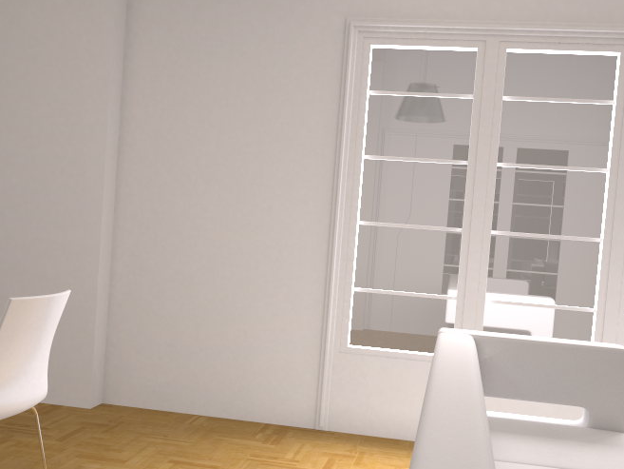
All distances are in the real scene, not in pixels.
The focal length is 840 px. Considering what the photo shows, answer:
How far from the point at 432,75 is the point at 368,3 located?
58cm

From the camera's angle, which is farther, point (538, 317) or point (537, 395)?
point (538, 317)

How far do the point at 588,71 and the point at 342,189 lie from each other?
158 centimetres

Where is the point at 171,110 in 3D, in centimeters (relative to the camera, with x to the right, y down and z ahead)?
(-89, -78, 536)

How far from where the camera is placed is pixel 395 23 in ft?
16.7

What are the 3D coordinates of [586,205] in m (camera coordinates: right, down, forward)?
(1.60, -0.16, 4.98)

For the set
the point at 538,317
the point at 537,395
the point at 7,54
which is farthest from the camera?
the point at 7,54

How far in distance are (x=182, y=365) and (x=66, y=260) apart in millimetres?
993

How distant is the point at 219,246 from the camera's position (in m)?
5.31

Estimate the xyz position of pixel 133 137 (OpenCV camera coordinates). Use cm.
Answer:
(-115, -62, 541)

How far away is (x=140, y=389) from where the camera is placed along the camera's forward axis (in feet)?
17.7

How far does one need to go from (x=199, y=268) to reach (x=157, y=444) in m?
1.22

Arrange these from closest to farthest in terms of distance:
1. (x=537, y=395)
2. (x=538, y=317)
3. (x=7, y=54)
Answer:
(x=537, y=395)
(x=538, y=317)
(x=7, y=54)

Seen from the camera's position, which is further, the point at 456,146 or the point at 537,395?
the point at 456,146

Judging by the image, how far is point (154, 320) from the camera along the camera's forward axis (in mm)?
5381

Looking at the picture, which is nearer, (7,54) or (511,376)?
(511,376)

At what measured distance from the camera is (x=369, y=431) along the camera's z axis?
203 inches

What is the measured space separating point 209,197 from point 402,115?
1.30 m

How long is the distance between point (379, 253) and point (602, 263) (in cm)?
130

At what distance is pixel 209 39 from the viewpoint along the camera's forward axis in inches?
209

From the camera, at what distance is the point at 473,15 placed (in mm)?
5042

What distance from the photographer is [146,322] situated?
539 centimetres

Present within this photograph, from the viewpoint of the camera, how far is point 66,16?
5.29 m
